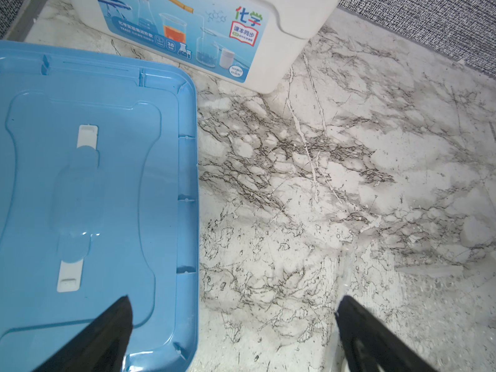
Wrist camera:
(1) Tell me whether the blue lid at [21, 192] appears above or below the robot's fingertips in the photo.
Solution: above
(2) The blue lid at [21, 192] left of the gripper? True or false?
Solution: true
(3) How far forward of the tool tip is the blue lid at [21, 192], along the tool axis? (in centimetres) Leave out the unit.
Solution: 12.9
